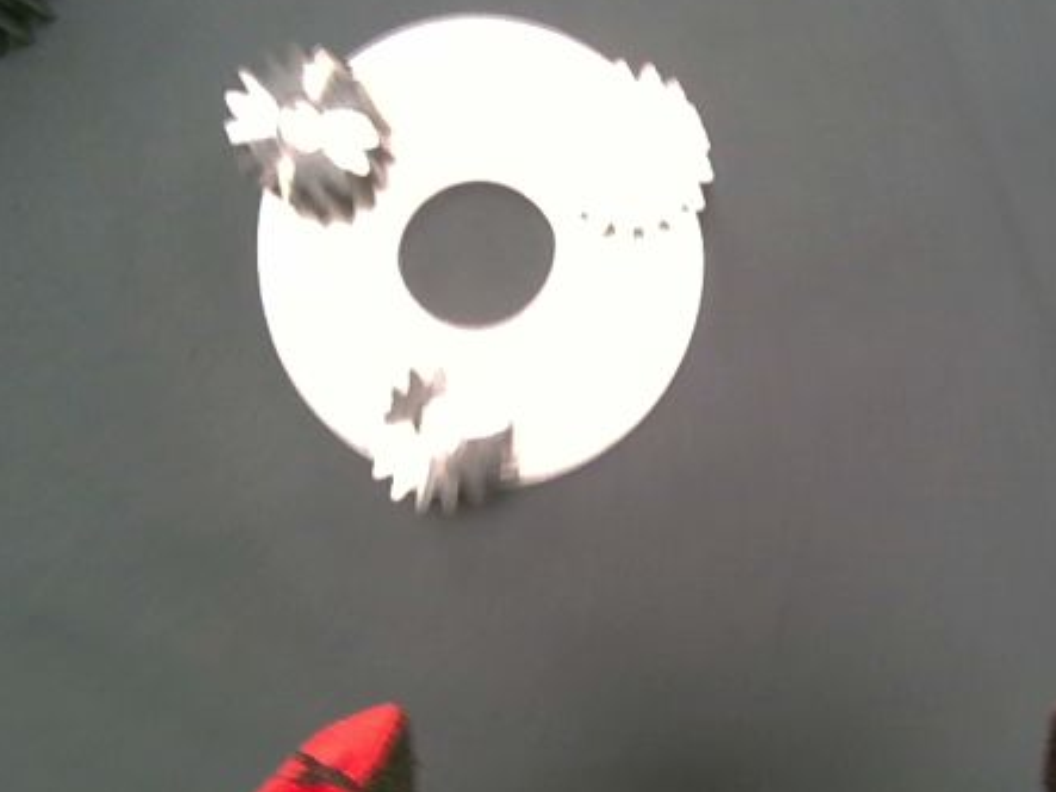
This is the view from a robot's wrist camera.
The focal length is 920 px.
the plate depth estimate:
0.279 metres
the plate est. width:
0.139 metres
